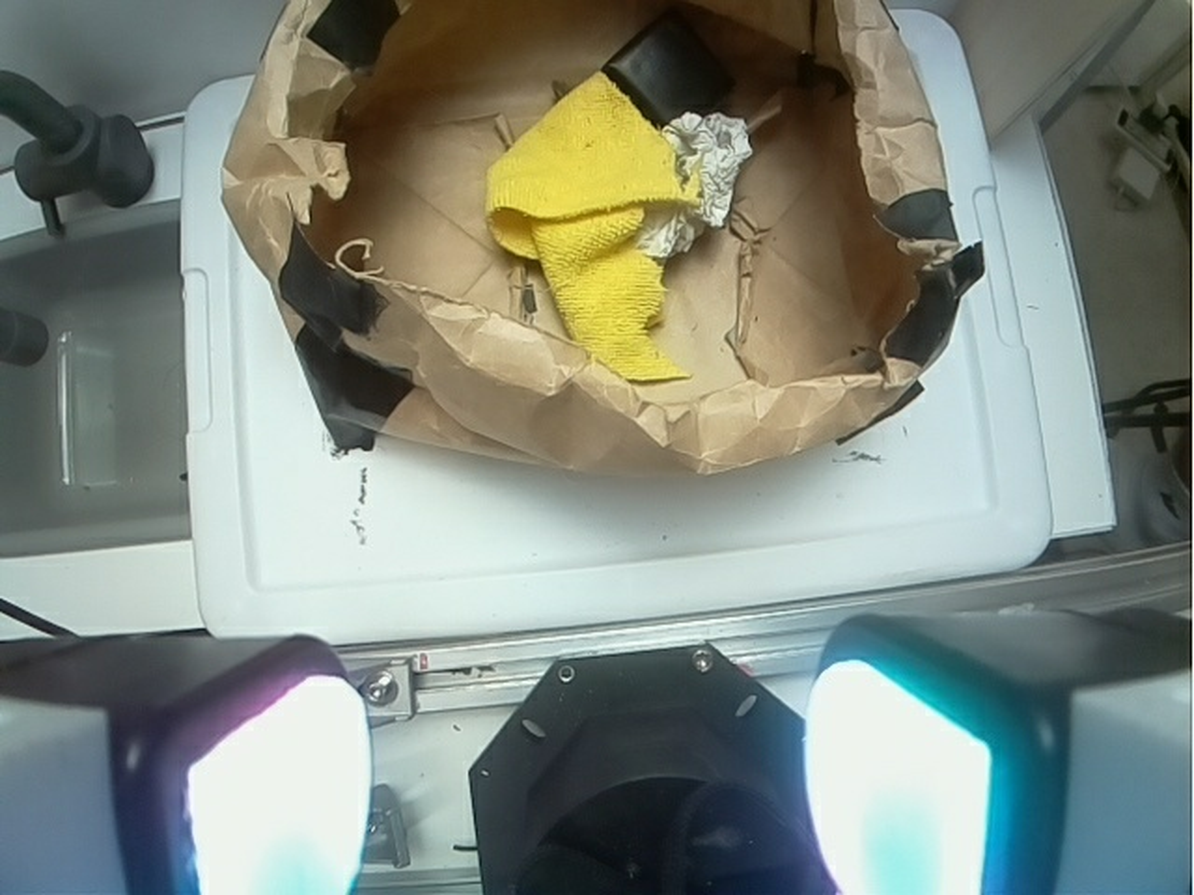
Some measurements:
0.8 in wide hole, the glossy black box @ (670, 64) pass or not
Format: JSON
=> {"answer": false}
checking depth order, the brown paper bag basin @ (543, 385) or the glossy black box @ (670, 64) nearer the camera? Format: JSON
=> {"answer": "brown paper bag basin"}
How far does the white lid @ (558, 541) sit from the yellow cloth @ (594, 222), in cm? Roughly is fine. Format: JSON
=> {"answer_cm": 15}
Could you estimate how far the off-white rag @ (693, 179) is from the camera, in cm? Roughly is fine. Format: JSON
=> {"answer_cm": 28}
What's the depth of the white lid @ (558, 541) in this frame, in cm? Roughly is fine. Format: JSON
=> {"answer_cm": 31}
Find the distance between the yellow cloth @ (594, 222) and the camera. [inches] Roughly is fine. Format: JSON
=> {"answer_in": 11}
